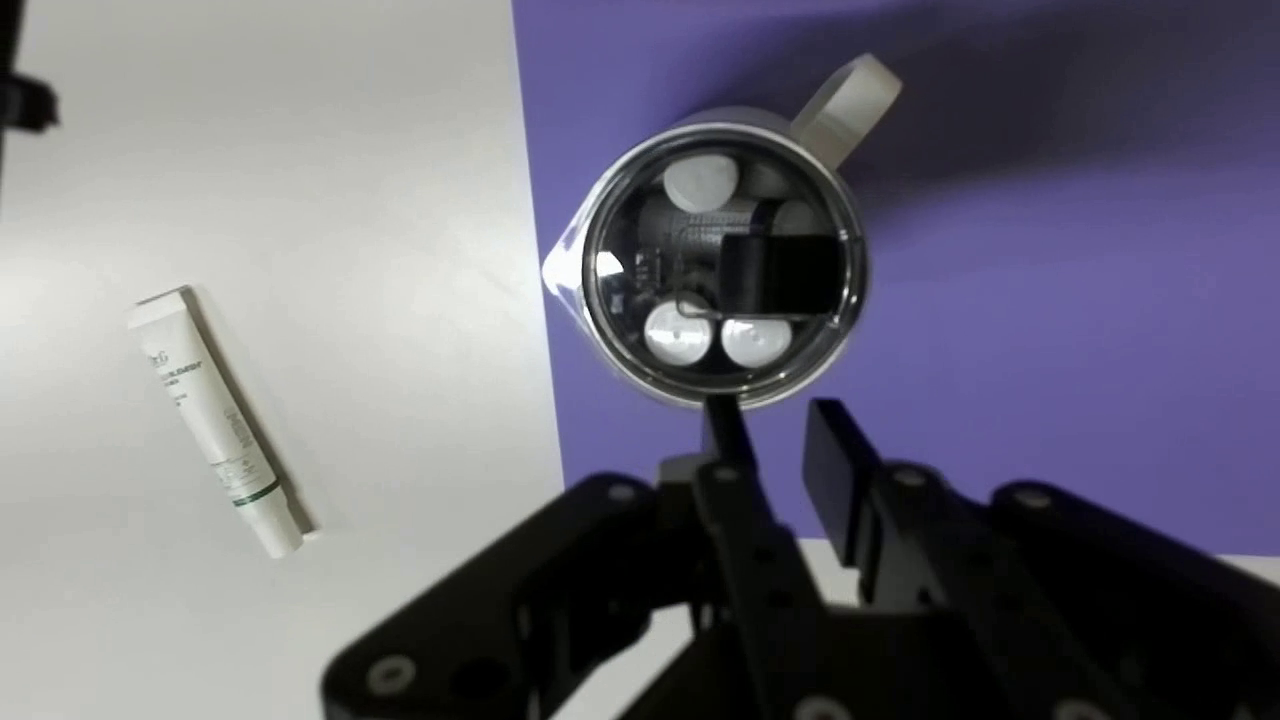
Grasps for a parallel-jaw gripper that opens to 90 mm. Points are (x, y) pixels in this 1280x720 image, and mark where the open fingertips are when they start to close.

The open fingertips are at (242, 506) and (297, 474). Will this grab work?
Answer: Yes

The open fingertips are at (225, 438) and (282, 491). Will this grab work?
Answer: No

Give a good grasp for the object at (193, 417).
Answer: [[219, 505], [302, 441]]

